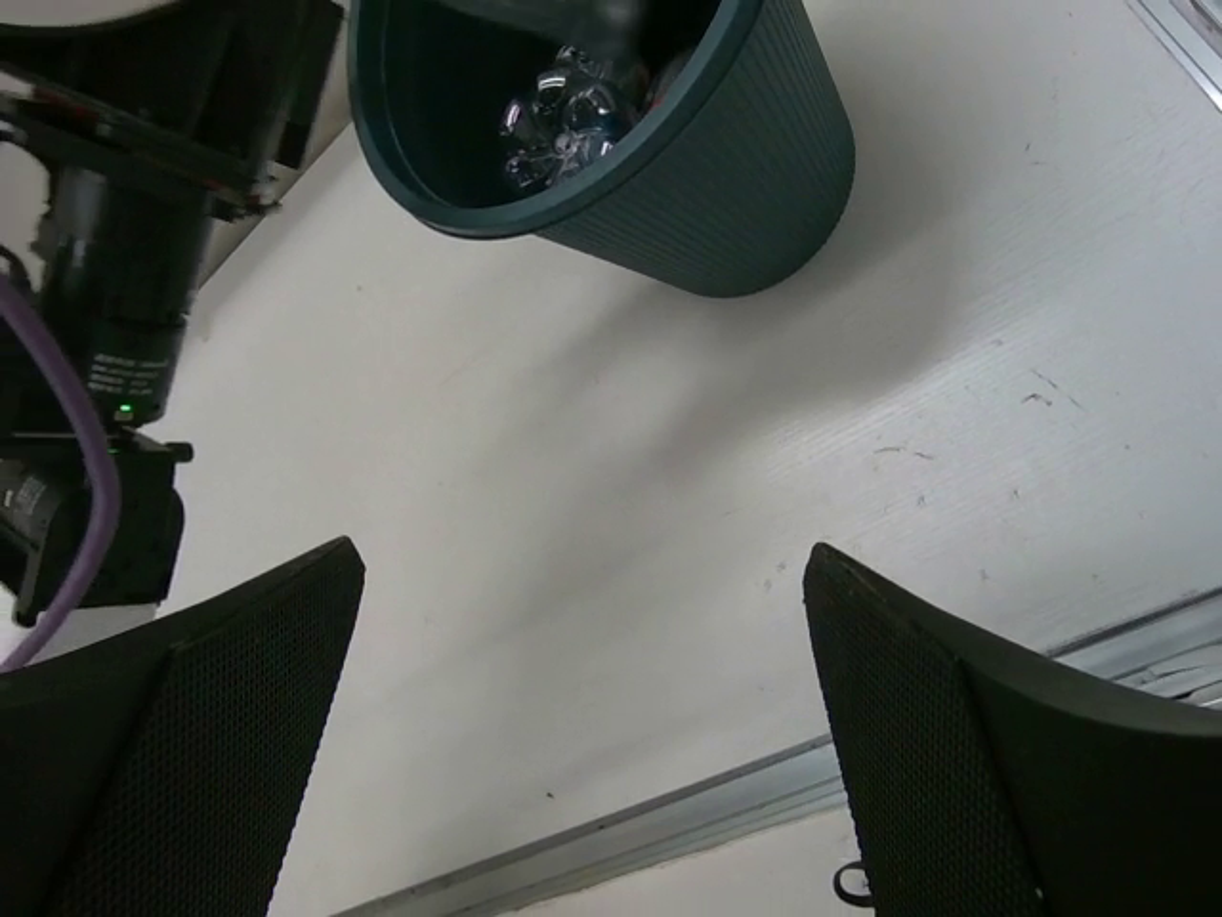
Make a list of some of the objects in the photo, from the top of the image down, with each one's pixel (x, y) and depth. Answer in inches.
1. clear plastic bottle: [577, 111]; 13.7 in
2. dark green trash bin: [745, 167]; 14.2 in

